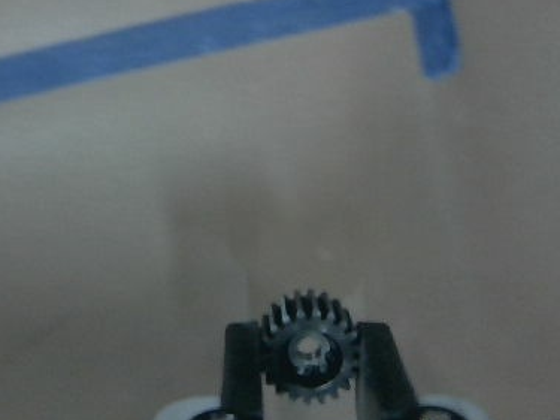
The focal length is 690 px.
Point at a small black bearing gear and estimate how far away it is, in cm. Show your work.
Pixel: (311, 338)
Edges: (309, 290), (309, 401)
Size in the image = 401 - 290 = 111 px
Physical size: about 2.2 cm
Depth = focal length * physical size / size in the image = 690 * 2.2 / 111 = 13.7 cm
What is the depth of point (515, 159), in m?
0.167
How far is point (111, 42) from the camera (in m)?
0.160
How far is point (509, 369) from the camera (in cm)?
17.6
